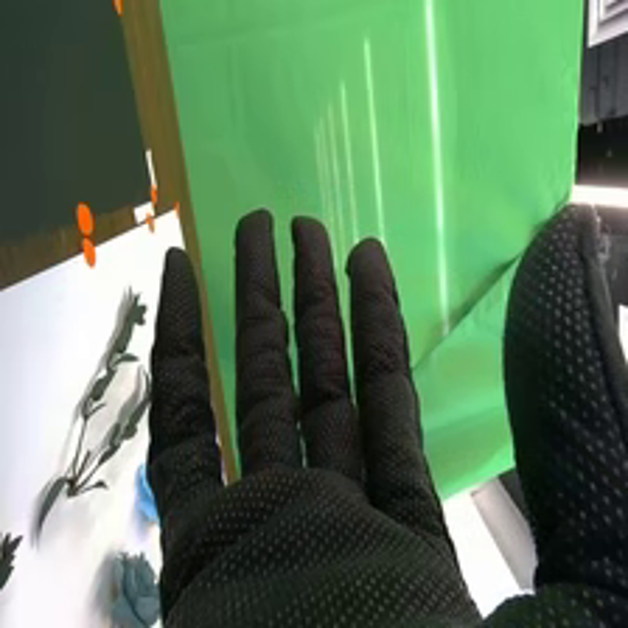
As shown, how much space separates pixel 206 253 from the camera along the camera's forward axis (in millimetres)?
550

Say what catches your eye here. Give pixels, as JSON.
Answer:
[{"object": "blue-grey flower", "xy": [135, 590]}]

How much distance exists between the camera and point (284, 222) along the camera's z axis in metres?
0.56
